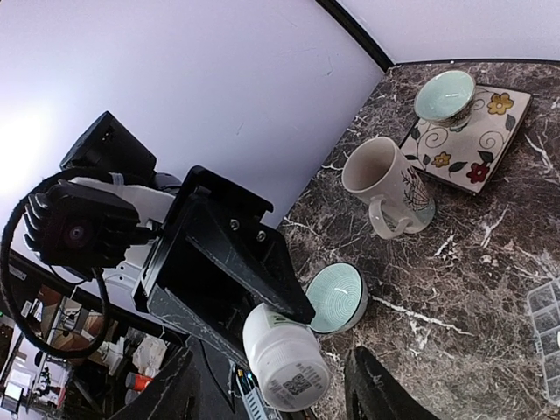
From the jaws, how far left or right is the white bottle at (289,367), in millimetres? 5 millimeters right
